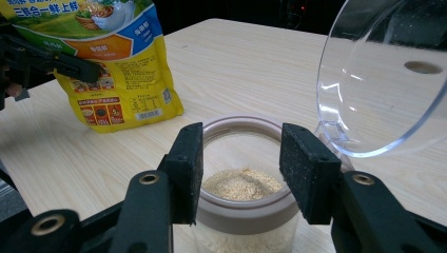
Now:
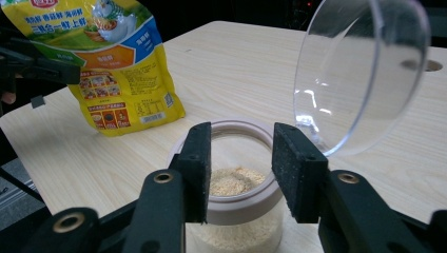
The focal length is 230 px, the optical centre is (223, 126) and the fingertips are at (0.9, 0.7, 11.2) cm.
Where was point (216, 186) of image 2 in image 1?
[225, 188]
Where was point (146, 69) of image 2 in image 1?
[143, 61]
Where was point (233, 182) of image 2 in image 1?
[243, 185]
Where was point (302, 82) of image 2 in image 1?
[326, 76]
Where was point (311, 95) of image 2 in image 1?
[337, 92]
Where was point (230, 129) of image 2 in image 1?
[240, 126]
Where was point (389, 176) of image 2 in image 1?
[401, 180]
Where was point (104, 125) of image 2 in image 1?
[96, 121]
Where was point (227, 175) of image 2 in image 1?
[234, 177]
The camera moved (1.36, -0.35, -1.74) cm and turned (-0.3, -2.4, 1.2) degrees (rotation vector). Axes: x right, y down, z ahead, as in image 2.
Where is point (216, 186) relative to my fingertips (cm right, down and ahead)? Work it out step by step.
Match in image 1: (225, 188)
Lens distortion: small
With the camera's turn undone = (225, 188) rotated by (0.3, 2.4, -1.2) degrees = (236, 187)
Shift in x = 236 - 216 = 20 px
Pixels from centre = 236 - 223 = 13 px
Depth = (focal length * move right - pixels from centre * move ahead) / shift = (230 * 1.36 - 13 * (-1.74)) / 20 = (312.8 - (-22.62)) / 20 = 335.42 / 20 = 16.8 cm
Right of the camera = (x - centre x) * depth / focal length = (216 - 223) * 16.8 / 230 = -0.5 cm
Down from the camera = (y - centre y) * depth / focal length = (186 - 126) * 16.8 / 230 = 4.4 cm
From the fingertips = (right, down, depth) - fingertips = (-0.5, 4.4, 16.8) - (0.9, 0.7, 11.2) = (-1.4, 3.7, 5.6) cm
Between the fingers? no
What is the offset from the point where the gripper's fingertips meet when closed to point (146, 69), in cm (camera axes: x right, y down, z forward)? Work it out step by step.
Match in image 1: (143, 61)
Lens distortion: small
With the camera's turn undone = (143, 61) rotated by (0.3, 2.4, -1.2) degrees = (152, 62)
Shift in y = 62 - 69 = -7 px, too small to triangulate
Estimated depth ~ 27.7 cm
Right of the camera = (x - centre x) * depth / focal length = (146 - 223) * 27.7 / 230 = -9.3 cm
Down from the camera = (y - centre y) * depth / focal length = (69 - 126) * 27.7 / 230 = -6.9 cm
From the fingertips = (right, down, depth) - fingertips = (-9.3, -6.9, 27.7) - (0.9, 0.7, 11.2) = (-10.2, -7.6, 16.5) cm
Between the fingers? no
